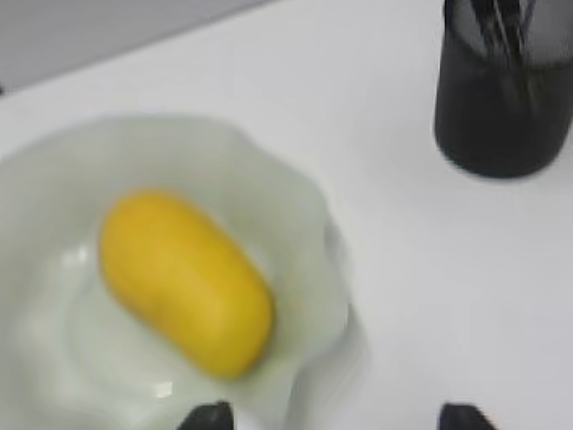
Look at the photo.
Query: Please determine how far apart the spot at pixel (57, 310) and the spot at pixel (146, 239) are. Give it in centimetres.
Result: roughly 8.1 cm
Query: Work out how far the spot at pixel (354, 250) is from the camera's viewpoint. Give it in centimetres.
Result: roughly 43.6 cm
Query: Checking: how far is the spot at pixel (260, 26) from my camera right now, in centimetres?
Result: roughly 52.7 cm
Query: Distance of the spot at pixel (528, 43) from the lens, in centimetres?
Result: roughly 42.5 cm
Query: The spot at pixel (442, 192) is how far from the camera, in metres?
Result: roughly 0.450 m
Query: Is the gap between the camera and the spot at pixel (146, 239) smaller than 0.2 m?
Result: no
